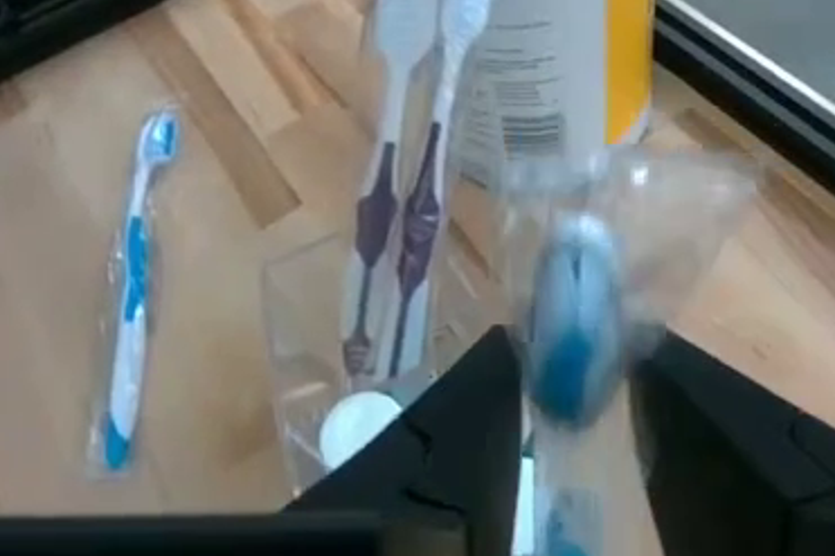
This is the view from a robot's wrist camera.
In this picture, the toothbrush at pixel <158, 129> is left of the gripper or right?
left
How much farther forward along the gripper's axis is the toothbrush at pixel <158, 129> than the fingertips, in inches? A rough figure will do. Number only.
11
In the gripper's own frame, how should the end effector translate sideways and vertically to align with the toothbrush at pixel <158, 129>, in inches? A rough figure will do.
left: 8, down: 1
